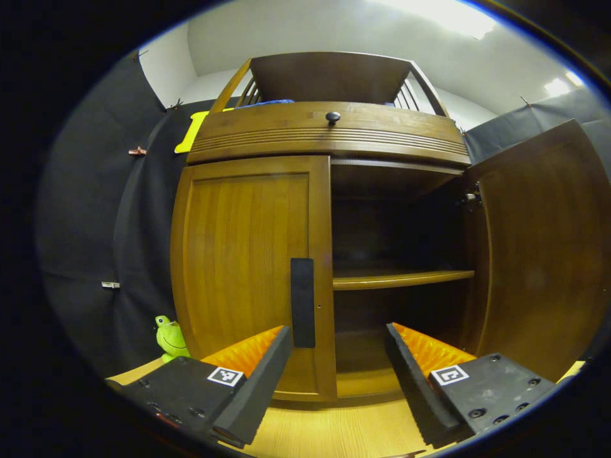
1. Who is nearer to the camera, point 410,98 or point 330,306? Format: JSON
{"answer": "point 330,306"}
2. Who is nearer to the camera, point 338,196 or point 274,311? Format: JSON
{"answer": "point 274,311"}
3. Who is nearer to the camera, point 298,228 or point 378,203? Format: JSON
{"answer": "point 298,228"}
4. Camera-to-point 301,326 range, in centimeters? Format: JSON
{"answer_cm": 25.5}
